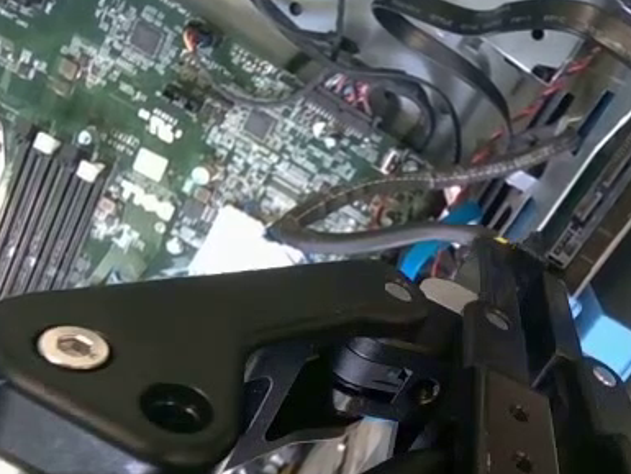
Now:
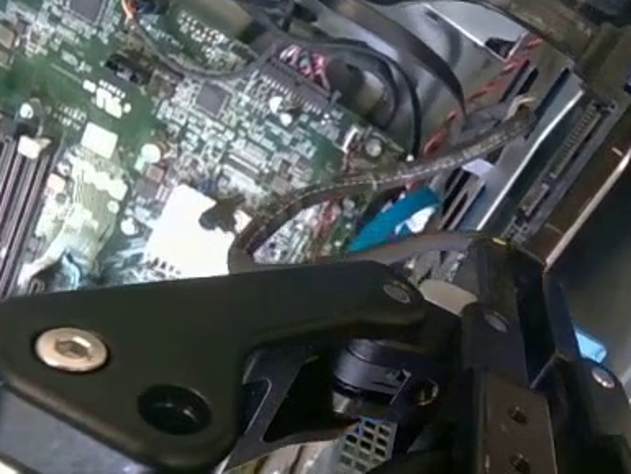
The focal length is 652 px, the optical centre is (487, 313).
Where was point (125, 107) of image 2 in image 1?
[176, 133]
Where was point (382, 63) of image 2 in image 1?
[421, 89]
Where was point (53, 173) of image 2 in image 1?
[104, 195]
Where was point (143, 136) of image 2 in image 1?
[192, 160]
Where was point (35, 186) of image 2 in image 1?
[87, 208]
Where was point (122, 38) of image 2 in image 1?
[177, 69]
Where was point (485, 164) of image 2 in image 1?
[529, 178]
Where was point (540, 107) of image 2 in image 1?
[583, 126]
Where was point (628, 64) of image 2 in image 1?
out of view
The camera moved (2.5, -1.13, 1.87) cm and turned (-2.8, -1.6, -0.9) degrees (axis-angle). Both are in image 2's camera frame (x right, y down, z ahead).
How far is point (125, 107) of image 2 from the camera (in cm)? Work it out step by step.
Same point in image 1: (176, 133)
Lens distortion: small
Corrected for the turn = (176, 133) rotated by (2.8, 1.6, 0.9) degrees = (197, 96)
Parallax in x = 197 − 125 = 72 px
Pixels from centre = 197 − 487 = -290 px
Depth = (focal length × move right − pixels from centre × move ahead) / parallax = (652 × 2.5 − (-290) × 1.87) / 72 = (1630 − (-542.3)) / 72 = 2172.3 / 72 = 30.2 cm
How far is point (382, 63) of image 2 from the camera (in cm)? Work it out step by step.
Same point in image 1: (421, 89)
Lens distortion: small
Corrected for the turn = (421, 89) rotated by (2.8, 1.6, 0.9) degrees = (442, 52)
Parallax in x = 442 − 382 = 60 px
Pixels from centre = 442 − 487 = -45 px
Depth = (focal length × move right − pixels from centre × move ahead) / parallax = (652 × 2.5 − (-45) × 1.87) / 60 = (1630 − (-84.15)) / 60 = 1714.15 / 60 = 28.6 cm
